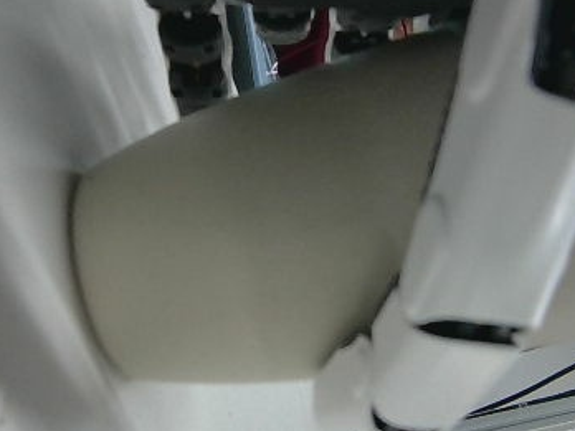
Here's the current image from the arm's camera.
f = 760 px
The camera sees the surface at (x=128, y=114) at a depth of 23.6 cm.
Looking through the camera, the surface at (x=341, y=388) is about 12.3 cm away.
Seen from the camera, the surface at (x=377, y=137) lies at a depth of 12.8 cm.
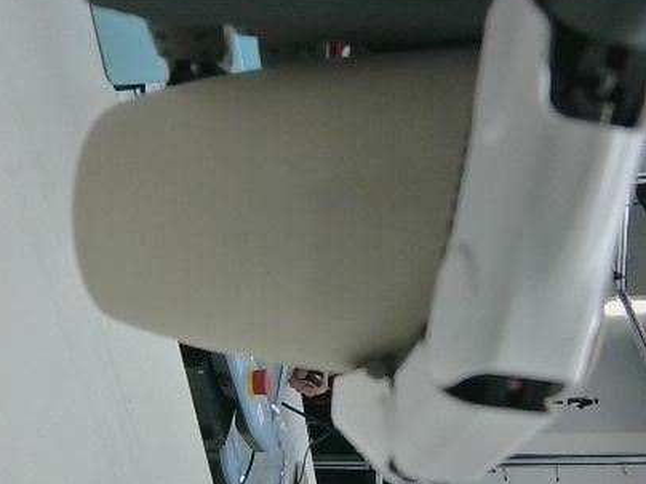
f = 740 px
The camera sees the surface at (x=18, y=262) at a depth of 41.2 cm.
Looking through the camera, the surface at (x=440, y=174) is about 10.6 cm away.
Seen from the camera, the surface at (x=151, y=80) lies at a depth of 53.8 cm.
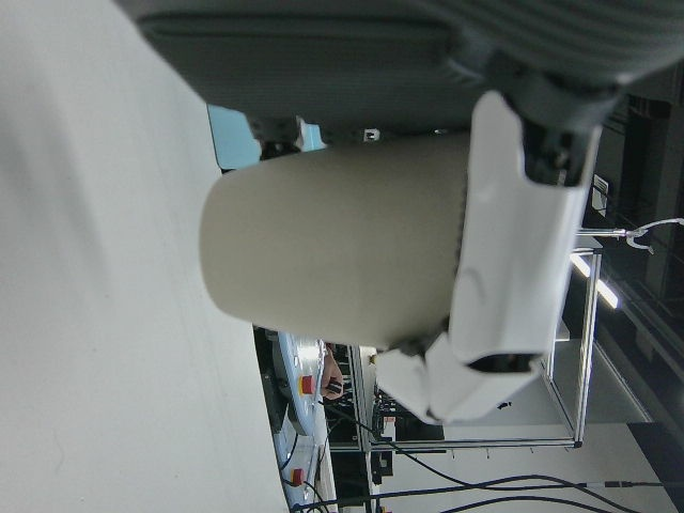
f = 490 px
The camera sees the surface at (x=168, y=40) at a depth of 7.7 cm.
Looking through the camera, the surface at (x=1, y=452) is about 22.9 cm away.
Seen from the camera, the surface at (x=493, y=75) lies at a depth of 7.4 cm.
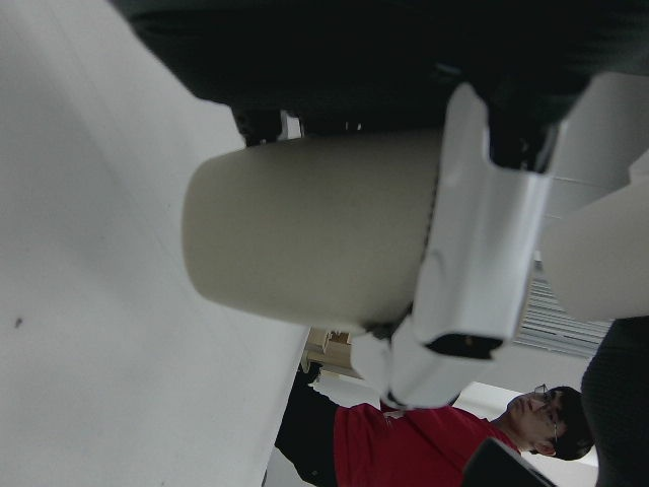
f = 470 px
The camera sees the surface at (x=633, y=21) at a depth of 5.6 cm.
Looking through the camera, the surface at (x=495, y=106) is about 7.2 cm away.
Seen from the camera, the surface at (x=138, y=148) lies at a depth of 41.2 cm.
